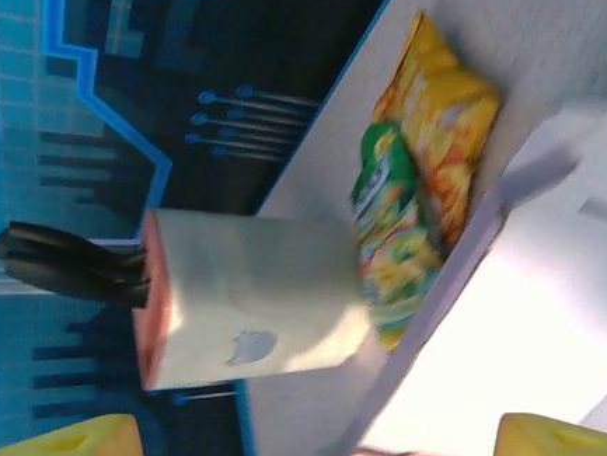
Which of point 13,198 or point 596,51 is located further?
point 13,198

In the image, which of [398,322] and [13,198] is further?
[13,198]

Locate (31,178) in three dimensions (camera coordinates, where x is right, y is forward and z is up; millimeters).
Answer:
(-341, 690, 61)

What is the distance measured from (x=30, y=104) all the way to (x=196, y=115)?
0.176 m

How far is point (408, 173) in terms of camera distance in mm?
424

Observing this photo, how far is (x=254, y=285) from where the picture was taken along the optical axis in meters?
0.463

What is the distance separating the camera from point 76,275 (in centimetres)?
45.2

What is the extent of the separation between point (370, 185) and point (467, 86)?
123mm

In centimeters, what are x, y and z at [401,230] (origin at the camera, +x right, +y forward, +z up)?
(7.5, 41.9, -0.2)

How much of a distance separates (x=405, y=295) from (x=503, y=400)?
0.543 feet

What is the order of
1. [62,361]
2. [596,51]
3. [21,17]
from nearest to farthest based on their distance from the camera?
[596,51] < [21,17] < [62,361]

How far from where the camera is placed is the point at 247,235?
0.504 meters

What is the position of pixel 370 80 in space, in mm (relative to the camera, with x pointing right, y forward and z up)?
(66, 542, 145)

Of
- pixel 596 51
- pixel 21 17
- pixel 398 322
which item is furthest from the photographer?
pixel 21 17

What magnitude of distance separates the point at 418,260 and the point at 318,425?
301 mm

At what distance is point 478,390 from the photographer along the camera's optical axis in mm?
264

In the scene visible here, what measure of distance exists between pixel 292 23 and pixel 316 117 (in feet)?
0.454

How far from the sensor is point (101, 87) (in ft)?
1.906

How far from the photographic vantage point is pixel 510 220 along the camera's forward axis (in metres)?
0.199

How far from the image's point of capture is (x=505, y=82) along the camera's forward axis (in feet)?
1.255

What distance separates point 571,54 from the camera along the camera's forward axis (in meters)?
0.335

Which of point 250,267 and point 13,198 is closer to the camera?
point 250,267

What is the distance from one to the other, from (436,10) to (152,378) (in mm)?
390
